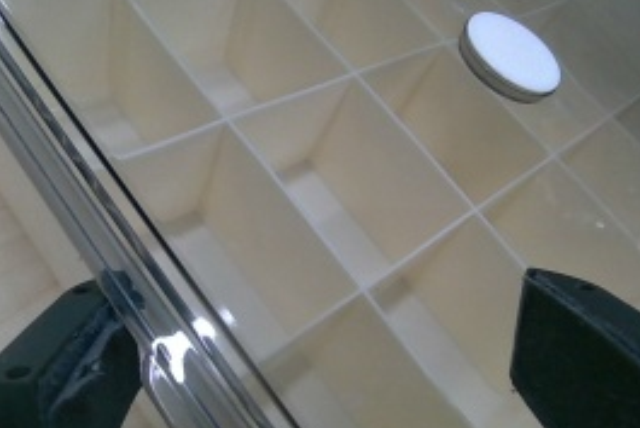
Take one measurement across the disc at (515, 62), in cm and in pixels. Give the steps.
True span ≈ 3.4 cm
Opposite edges: (467, 24), (552, 92)
Span in pixels = √((552 - 467)² + (92 - 24)²) = 109 px
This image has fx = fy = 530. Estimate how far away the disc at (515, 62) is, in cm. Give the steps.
Depth = focal length · true span / span in pixels = 530 · 3.4 / 109 = 16.5 cm
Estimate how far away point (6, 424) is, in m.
0.062
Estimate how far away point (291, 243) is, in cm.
15.5
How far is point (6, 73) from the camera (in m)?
0.088
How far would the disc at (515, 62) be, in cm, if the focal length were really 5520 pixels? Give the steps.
Depth = focal length · true span / span in pixels = 5520 · 3.4 / 109 = 172.2 cm
